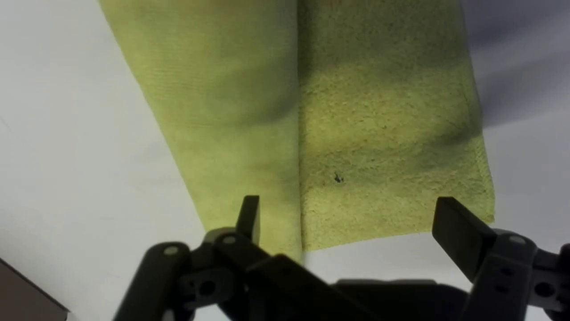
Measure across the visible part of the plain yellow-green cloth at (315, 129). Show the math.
Physical size ≈ 17.0 cm
Edges: (161, 129), (480, 129)
Apparent size = 480 − 161 = 319 px
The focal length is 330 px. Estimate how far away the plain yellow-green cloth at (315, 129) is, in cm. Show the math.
Depth = focal length × physical size ÷ apparent size = 330 × 17.0 ÷ 319 = 17.6 cm
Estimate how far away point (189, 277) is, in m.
0.107
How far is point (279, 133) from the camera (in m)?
0.175
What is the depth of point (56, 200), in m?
0.262
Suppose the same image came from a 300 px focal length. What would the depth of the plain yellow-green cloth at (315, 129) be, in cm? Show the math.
Depth = focal length × physical size ÷ apparent size = 300 × 17.0 ÷ 319 = 16.0 cm
